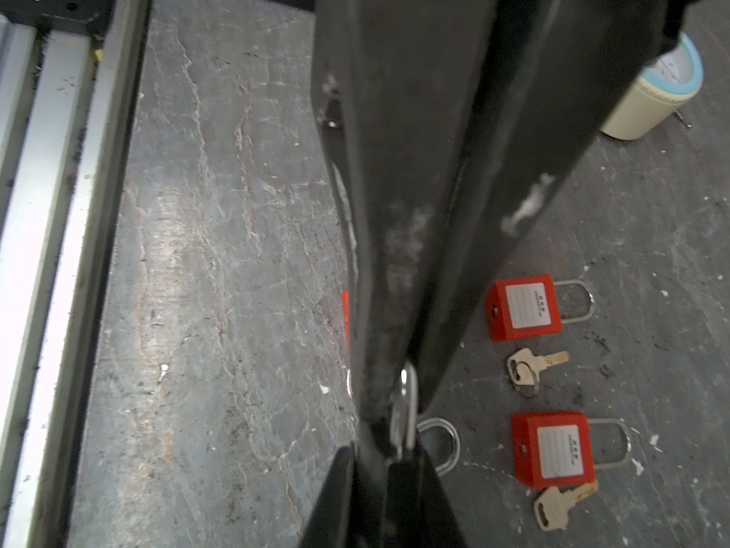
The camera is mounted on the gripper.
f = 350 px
Estimate depth: the spot at pixel 176,54. Report lengths in centimetres. Answer: 24.4 centimetres
I need the actual distance from the spot at pixel 614,152 to the spot at pixel 19,521, not the on-screen one. Report lengths in centimetres. Answer: 46.7 centimetres
Is it the case that the spot at pixel 392,179 lies farther from the camera than the spot at pixel 19,521? (yes/no) Answer: no
Please report the distance between the lens and the spot at pixel 76,41. Report lengths in centimetres. Answer: 23.4 centimetres
Let me know the depth of the spot at pixel 279,356. Report lengths in centimetres. Answer: 21.5 centimetres
At what distance from the camera does the spot at pixel 392,272 appear in centimetres? Answer: 6.0 centimetres
